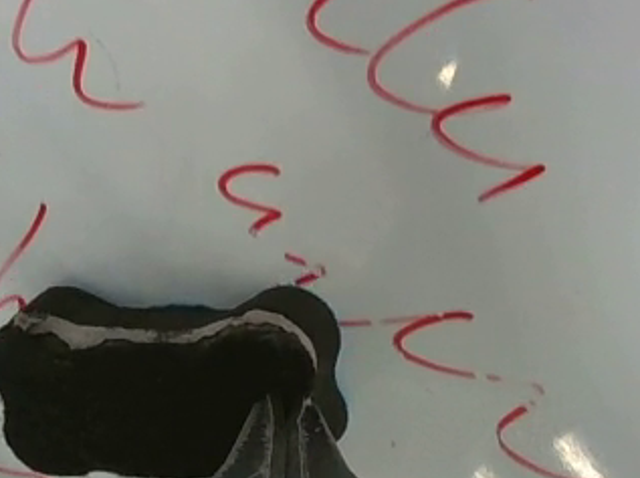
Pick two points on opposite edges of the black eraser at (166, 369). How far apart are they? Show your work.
Physical span ≈ 3.7 cm
Opposite edges: (166, 307), (166, 476)
Apparent span = 476 - 307 = 169 px
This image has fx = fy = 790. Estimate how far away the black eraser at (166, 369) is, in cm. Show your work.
Depth = focal length × physical span / apparent span = 790 × 3.7 / 169 = 17.3 cm
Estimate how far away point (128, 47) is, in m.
0.15
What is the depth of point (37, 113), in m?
0.16
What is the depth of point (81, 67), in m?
0.15
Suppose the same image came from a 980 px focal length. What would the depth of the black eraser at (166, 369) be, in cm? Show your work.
Depth = focal length × physical span / apparent span = 980 × 3.7 / 169 = 21.5 cm
